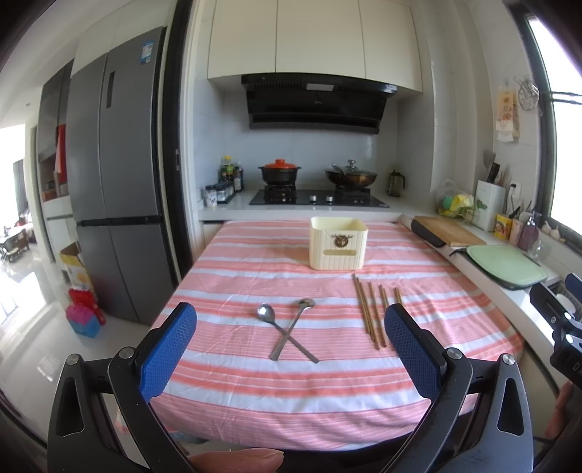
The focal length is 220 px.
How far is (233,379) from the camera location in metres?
0.31

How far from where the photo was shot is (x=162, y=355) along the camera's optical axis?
0.07 m

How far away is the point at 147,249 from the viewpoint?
1055 mm

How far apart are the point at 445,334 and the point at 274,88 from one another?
1392mm

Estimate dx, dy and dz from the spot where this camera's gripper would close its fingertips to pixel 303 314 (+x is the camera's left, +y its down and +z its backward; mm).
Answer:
(-32, 126, -344)

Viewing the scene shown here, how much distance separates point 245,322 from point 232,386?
0.16 meters

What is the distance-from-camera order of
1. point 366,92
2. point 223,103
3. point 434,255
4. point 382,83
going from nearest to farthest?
point 434,255 → point 382,83 → point 366,92 → point 223,103

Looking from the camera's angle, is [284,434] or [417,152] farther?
[417,152]

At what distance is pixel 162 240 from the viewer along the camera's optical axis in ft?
3.39

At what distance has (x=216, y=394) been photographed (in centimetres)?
27.6

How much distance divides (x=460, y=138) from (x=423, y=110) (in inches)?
10.98

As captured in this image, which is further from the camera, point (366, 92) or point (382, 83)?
point (366, 92)

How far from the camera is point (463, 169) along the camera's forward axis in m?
0.94

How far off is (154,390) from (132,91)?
128.9 cm

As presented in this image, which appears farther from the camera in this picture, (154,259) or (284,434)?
(154,259)

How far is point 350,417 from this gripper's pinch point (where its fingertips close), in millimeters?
266

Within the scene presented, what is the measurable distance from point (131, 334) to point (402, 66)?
2.48 meters

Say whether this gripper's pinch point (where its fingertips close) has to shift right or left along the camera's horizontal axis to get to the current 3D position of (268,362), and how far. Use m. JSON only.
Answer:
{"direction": "left", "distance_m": 0.035}

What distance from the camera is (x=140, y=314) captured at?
1250mm

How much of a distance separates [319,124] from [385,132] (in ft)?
1.68

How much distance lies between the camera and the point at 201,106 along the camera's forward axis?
96.2 cm

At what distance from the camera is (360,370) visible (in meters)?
0.32

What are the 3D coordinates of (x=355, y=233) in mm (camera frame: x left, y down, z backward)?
(-182, -21, -600)

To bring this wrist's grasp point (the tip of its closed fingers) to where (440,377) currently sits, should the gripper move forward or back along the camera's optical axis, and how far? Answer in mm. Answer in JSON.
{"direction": "back", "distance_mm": 74}

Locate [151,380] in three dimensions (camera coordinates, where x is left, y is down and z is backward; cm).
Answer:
(5.2, 5.3, -6.1)

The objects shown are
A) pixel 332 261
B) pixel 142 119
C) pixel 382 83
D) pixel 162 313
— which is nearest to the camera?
pixel 162 313

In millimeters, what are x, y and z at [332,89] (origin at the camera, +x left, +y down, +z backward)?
(-257, -901, -1105)
